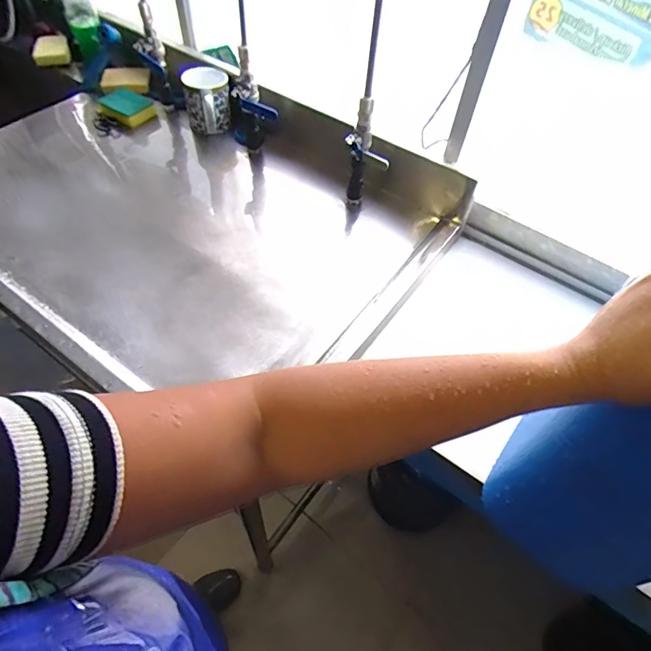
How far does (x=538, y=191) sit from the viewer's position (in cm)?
75.1

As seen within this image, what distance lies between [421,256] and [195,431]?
56.6cm

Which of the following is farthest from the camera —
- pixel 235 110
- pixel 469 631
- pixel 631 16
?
pixel 469 631

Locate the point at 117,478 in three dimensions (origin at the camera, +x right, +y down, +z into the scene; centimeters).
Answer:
(-9.9, 7.3, 21.4)

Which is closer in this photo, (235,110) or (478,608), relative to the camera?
(235,110)

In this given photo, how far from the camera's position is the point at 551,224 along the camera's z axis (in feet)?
2.532

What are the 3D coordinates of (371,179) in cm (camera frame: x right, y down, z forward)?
(8.3, -26.2, 80.7)

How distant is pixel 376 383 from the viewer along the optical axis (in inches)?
11.60

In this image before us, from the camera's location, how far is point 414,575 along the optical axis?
1161mm

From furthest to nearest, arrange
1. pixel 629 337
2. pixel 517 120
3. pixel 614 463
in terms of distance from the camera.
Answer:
pixel 517 120, pixel 614 463, pixel 629 337

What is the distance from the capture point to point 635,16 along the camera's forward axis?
52.2cm

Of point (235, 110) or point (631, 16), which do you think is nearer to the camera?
point (631, 16)

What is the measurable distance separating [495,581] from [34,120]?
54.60 inches

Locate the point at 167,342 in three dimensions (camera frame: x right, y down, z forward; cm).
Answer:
(-21.7, 2.3, 61.7)

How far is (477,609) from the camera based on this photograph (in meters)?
1.107

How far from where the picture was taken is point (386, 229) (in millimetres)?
820

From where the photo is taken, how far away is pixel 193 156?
908 millimetres

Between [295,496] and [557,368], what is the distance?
0.937 metres

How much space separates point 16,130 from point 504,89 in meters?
0.790

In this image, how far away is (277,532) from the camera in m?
1.091

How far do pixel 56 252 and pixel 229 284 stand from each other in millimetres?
276

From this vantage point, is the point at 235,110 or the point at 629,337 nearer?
the point at 629,337

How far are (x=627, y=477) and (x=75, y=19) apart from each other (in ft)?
3.085
